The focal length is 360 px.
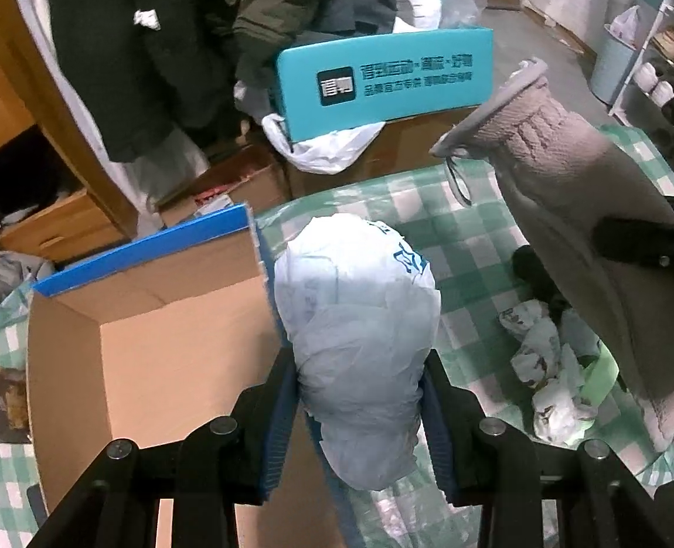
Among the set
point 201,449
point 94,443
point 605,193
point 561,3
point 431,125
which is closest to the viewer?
point 201,449

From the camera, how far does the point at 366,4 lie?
40.2cm

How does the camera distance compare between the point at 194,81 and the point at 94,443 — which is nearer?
the point at 94,443

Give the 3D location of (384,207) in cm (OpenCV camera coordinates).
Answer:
(4.9, -6.9, 36.6)

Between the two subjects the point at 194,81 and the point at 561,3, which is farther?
the point at 561,3

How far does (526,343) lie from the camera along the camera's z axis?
0.915 feet

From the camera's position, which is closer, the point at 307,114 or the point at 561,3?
the point at 307,114

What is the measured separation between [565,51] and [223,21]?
152.6cm

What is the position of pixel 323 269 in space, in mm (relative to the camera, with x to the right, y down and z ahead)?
(-4, -1, 103)

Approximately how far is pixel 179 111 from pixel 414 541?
601 mm

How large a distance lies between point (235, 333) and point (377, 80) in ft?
1.245

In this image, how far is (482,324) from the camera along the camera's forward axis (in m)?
0.323

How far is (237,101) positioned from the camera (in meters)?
0.568

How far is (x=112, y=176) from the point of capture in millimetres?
578

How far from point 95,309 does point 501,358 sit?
0.402 meters

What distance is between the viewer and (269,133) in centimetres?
48.3

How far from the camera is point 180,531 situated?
46mm

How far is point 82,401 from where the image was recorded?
10.43 inches

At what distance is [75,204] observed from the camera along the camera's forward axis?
628mm

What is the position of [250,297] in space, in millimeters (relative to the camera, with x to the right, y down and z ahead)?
(-83, 23, 339)

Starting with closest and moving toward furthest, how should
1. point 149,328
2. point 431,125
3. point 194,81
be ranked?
point 149,328
point 194,81
point 431,125

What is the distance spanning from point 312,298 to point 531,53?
1.602 meters

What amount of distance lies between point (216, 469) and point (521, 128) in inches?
6.29
